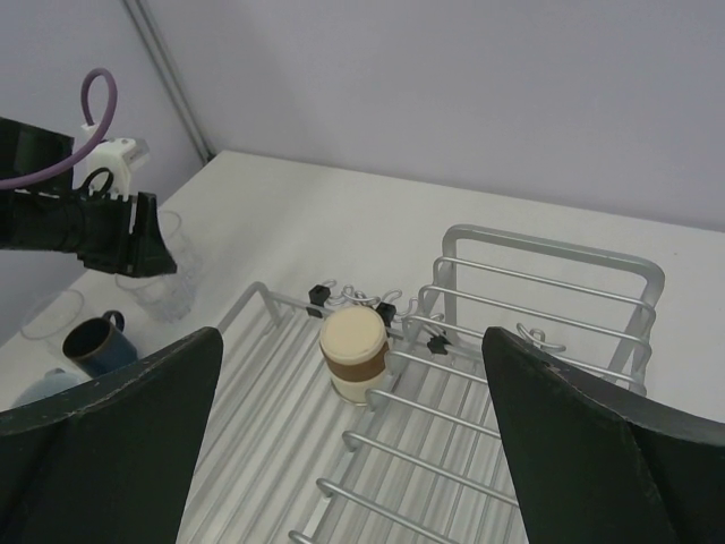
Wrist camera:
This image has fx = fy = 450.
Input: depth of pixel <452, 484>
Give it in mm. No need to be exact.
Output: Around 440 millimetres
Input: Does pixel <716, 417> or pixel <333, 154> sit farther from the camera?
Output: Pixel <333, 154>
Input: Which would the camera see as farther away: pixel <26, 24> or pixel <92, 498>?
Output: Pixel <26, 24>
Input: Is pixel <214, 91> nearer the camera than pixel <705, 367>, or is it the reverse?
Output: Pixel <705, 367>
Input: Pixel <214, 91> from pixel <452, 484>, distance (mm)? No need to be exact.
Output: Around 817 millimetres
